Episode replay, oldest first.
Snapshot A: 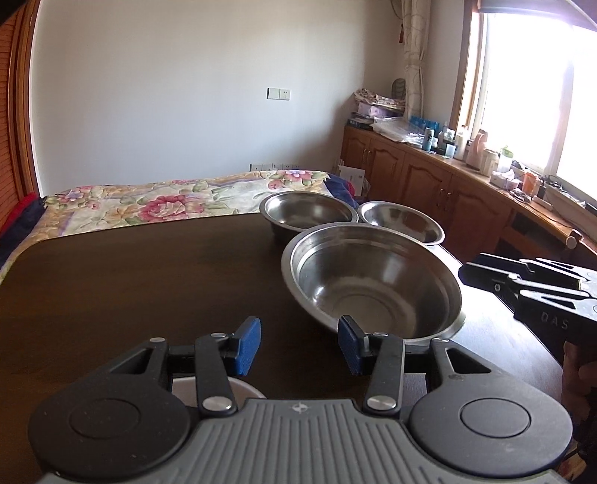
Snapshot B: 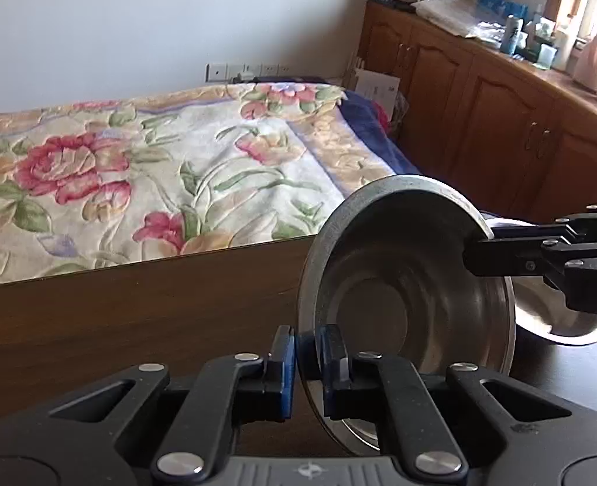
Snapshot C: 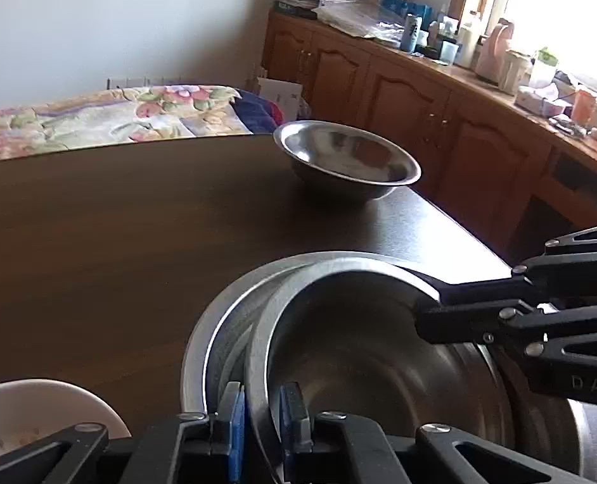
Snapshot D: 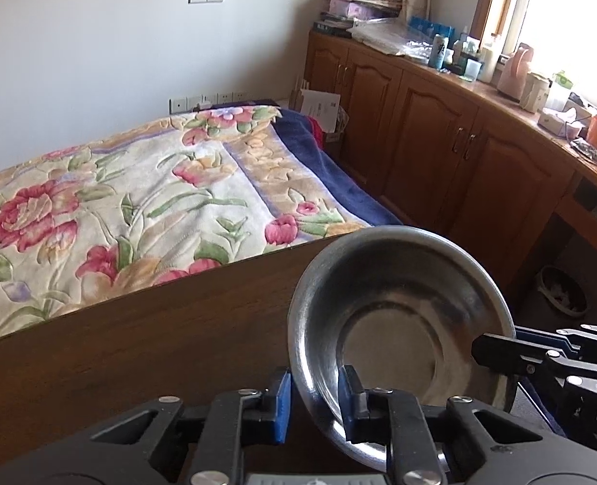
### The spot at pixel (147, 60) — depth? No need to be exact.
Maybe 1442mm.

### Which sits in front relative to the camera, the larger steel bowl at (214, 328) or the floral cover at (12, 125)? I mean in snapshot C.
That's the larger steel bowl.

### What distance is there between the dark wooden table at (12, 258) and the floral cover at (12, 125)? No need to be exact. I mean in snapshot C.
My estimate is 968mm.

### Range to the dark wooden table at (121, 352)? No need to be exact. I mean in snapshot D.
About 189mm from the camera.

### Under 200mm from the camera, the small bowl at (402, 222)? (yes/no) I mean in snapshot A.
no

